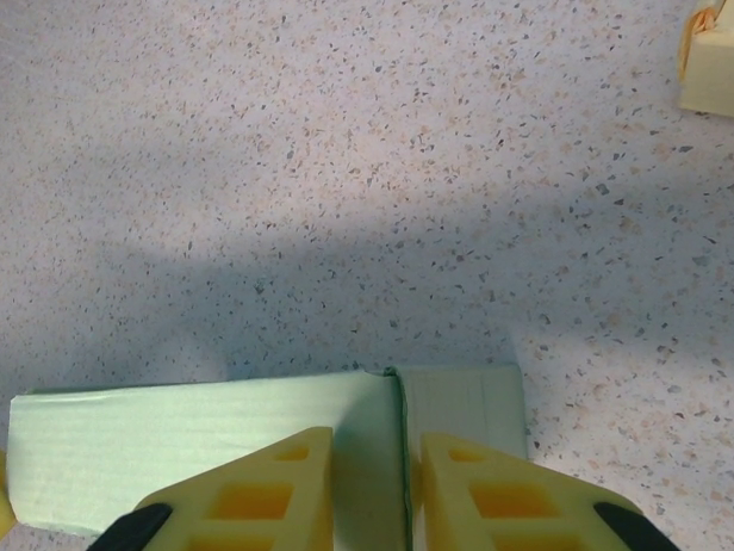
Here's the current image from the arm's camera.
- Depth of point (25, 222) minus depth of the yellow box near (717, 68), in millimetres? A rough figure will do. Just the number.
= 260
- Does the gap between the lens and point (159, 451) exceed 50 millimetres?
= yes
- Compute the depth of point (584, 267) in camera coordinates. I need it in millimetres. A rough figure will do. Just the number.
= 169
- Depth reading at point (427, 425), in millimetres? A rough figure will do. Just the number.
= 97
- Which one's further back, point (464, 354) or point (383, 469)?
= point (464, 354)
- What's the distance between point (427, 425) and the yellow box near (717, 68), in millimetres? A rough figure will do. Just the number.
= 132
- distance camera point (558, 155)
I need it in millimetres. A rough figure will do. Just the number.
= 179
